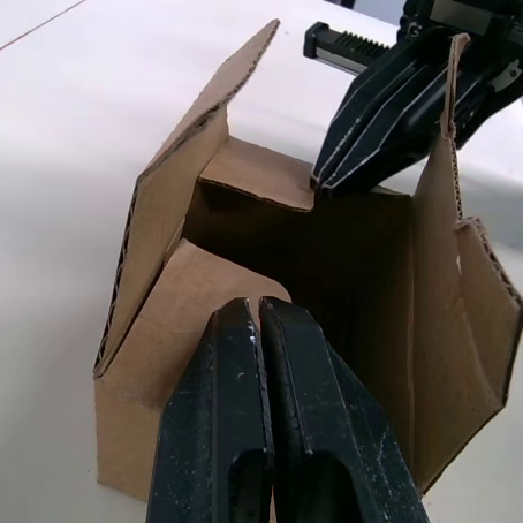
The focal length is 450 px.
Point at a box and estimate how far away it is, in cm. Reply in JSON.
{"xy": [402, 325], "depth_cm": 10.8}
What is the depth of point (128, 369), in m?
0.089
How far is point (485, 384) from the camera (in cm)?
6.5
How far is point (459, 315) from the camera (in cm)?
7.5
